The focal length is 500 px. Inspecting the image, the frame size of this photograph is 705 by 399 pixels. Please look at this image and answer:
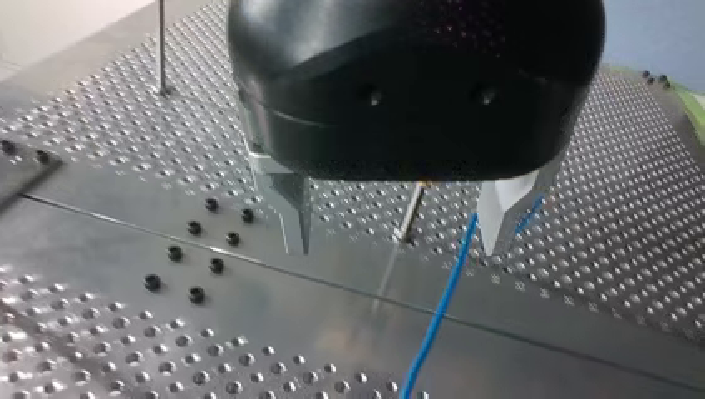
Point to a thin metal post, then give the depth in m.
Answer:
[411,215], 0.416 m

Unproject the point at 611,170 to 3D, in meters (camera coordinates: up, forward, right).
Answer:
(0.053, 0.597, 0.298)

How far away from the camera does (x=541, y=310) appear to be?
395mm

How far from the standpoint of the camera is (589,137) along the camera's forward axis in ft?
2.152

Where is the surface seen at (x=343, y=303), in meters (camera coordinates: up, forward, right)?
(-0.063, 0.362, -0.011)

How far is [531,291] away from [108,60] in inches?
19.67

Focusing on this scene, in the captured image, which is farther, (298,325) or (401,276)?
(401,276)

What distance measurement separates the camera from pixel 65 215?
1.217 ft

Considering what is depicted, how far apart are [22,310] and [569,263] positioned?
16.29 inches

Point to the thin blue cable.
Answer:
(441, 306)

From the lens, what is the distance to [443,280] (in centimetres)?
40.1

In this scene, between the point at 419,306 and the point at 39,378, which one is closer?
the point at 39,378

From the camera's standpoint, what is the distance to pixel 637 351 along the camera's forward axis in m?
0.381

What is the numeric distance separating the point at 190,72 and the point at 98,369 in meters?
0.388

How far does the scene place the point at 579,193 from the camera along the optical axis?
0.542m

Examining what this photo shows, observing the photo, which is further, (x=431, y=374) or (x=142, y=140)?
(x=142, y=140)

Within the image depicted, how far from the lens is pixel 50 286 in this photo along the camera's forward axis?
12.66 inches

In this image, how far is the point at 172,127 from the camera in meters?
0.487

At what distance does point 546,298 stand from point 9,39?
6.341 ft
